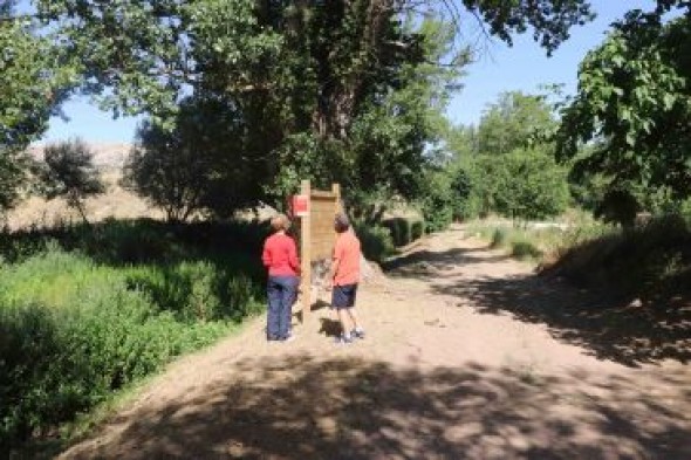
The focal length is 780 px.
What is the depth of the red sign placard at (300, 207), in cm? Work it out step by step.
Edges: (300, 194), (300, 217)
Physical size ≈ 34.7 cm
Apparent size = 217 - 194 = 23 px
Distance = focal length * physical size / apparent size = 780 * 34.7 / 23 = 1176.8 cm
